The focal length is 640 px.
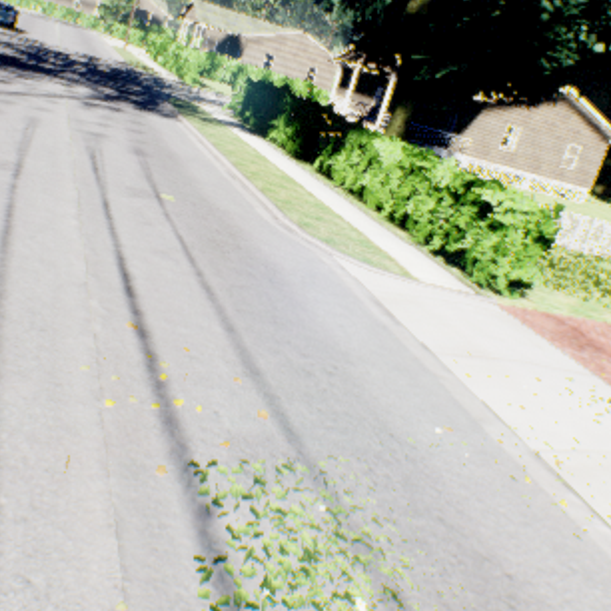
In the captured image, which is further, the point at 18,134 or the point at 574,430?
the point at 18,134

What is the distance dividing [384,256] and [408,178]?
3.67 metres

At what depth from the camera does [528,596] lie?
5518 millimetres

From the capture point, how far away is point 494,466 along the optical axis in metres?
7.16

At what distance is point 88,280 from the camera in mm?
8021

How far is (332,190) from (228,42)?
55.6m

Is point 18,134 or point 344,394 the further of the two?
point 18,134

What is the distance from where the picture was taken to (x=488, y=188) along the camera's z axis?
14.0 metres

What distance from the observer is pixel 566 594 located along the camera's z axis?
5.70 meters

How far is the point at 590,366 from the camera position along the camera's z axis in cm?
1131

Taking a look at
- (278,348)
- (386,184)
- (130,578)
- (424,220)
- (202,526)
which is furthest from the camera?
(386,184)

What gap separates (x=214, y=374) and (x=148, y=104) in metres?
21.1

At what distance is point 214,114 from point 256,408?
23613 millimetres

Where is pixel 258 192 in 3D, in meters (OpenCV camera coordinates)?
(-1.18, -2.84, 15.38)

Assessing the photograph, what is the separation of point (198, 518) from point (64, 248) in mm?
5021

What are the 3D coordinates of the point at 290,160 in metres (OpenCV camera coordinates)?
(-0.55, -5.16, 21.79)

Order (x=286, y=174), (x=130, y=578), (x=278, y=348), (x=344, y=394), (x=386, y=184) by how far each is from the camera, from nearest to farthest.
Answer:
(x=130, y=578) → (x=344, y=394) → (x=278, y=348) → (x=386, y=184) → (x=286, y=174)

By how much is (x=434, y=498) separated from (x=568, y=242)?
58.9 ft

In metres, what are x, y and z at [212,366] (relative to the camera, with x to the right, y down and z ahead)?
(-1.02, 0.59, 7.10)

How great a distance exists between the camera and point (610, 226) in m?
22.4

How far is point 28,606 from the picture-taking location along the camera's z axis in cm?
395

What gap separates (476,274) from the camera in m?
13.7

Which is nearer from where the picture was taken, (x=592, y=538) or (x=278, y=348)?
(x=592, y=538)
